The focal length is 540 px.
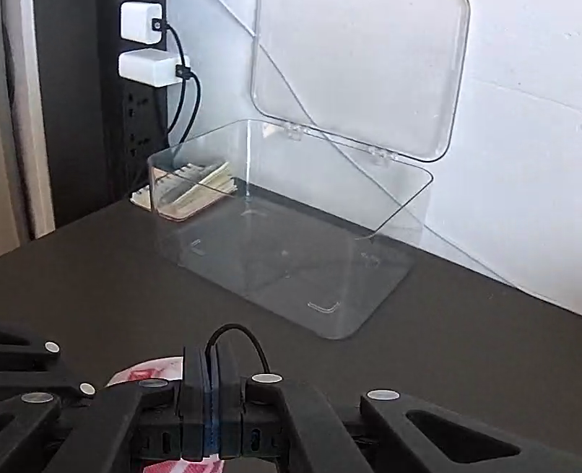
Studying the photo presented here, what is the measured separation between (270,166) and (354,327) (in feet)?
0.93

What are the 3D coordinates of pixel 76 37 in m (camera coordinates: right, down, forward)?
(-0.255, -0.244, 0.582)

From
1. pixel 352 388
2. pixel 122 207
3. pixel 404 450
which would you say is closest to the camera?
pixel 404 450

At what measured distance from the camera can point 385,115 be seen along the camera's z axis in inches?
22.50

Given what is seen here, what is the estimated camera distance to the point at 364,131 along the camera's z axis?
23.34 inches

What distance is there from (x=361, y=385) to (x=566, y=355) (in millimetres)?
213

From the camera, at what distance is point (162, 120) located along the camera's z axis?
695 millimetres

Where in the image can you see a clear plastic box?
(292, 227)

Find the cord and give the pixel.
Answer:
(242, 329)

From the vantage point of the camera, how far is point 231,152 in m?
0.67

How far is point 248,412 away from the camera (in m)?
0.10

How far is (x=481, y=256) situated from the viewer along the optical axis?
56.8 cm

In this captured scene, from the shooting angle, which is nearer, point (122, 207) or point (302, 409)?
point (302, 409)

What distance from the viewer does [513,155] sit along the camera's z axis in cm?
50.7

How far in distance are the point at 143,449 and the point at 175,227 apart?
19.26 inches

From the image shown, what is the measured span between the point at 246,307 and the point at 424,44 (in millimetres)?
317

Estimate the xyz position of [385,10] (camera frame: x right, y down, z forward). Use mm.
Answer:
(104, -233, 520)

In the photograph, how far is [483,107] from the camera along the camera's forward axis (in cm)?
50.7

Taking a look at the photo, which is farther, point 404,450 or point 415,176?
point 415,176
